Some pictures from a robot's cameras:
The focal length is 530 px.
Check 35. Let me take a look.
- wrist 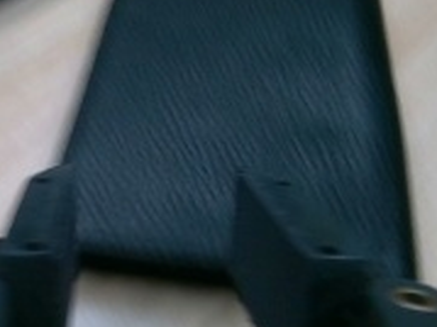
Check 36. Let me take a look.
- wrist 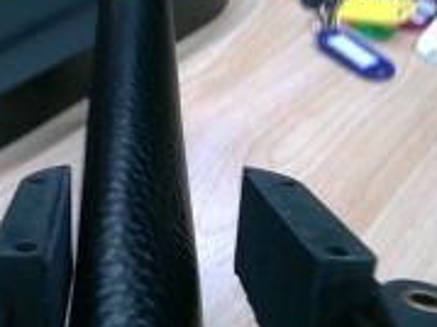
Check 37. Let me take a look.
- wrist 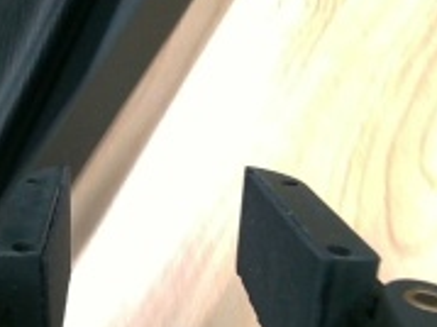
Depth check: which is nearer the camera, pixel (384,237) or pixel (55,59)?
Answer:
pixel (384,237)
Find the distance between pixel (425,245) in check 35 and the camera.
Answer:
about 6.3 in
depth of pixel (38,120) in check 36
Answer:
about 9.3 in
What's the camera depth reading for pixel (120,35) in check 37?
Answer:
about 6.1 in
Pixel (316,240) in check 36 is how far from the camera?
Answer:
about 3.2 in
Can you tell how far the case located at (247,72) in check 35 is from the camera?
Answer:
about 7.1 in
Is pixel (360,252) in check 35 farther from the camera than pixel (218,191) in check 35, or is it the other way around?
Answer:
pixel (218,191) in check 35
